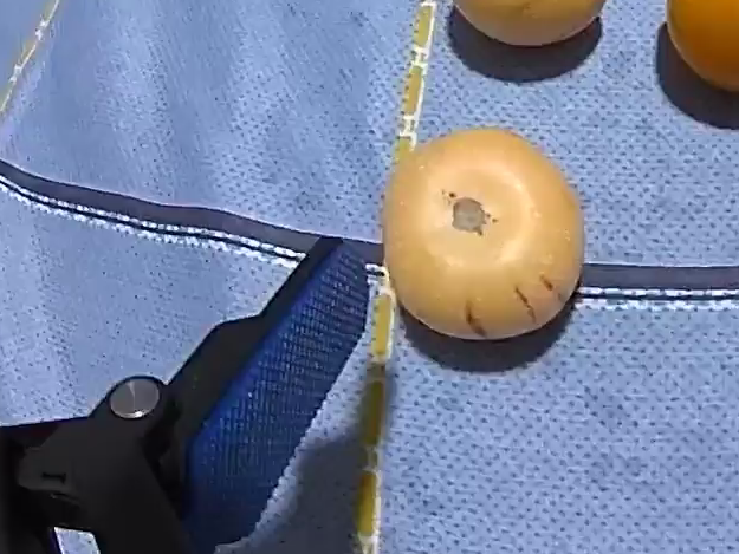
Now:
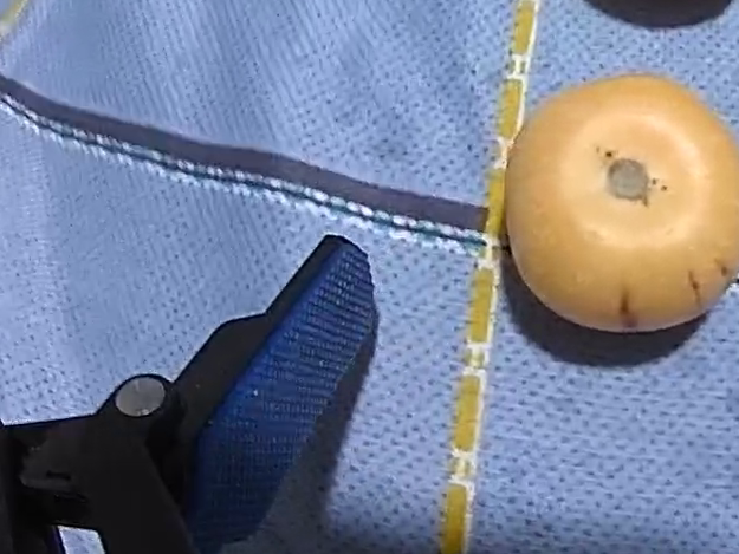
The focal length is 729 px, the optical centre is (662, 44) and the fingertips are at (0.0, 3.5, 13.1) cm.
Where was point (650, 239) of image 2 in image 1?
[484, 262]
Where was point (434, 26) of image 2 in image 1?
[340, 95]
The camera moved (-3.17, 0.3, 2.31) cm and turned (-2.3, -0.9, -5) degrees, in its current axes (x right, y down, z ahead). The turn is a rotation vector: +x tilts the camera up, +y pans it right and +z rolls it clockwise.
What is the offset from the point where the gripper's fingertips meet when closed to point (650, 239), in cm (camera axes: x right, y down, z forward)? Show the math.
Same point in image 1: (484, 262)
Lens distortion: large, but it mostly cancels out here
Corrected for the turn = (484, 262) rotated by (2.3, 0.9, 5) degrees = (481, 214)
Parallax in x = 481 - 650 = -169 px
Pixels from centre = 481 - 662 = -181 px
Depth = (focal length × move right - pixels from centre × move ahead) / parallax = (729 × (-3.17) - (-181) × 2.31) / (-169) = (-2310.93 - (-418.11)) / (-169) = -1892.82 / (-169) = 11.2 cm
Right of the camera = (x - centre x) × depth / focal length = (650 - 662) × 11.2 / 729 = -0.2 cm
Down from the camera = (y - centre y) × depth / focal length = (239 - 44) × 11.2 / 729 = 3.0 cm
From the fingertips = (right, down, depth) - fingertips = (-0.2, 3.0, 11.2) - (0.0, 3.5, 13.1) = (-0.2, -0.5, -1.9) cm
If I closed now, would that point be between the fingertips? yes
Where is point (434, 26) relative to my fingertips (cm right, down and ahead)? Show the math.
Same point in image 1: (340, 95)
Lens distortion: too large to triangulate
Depth ≈ 15.8 cm
Right of the camera ≈ -5.1 cm
Down from the camera ≈ -0.4 cm
From the fingertips = (right, down, depth) - fingertips = (-5.1, -0.4, 15.8) - (0.0, 3.5, 13.1) = (-5.1, -3.9, 2.7) cm
If I closed now, would that point be between the fingertips? no
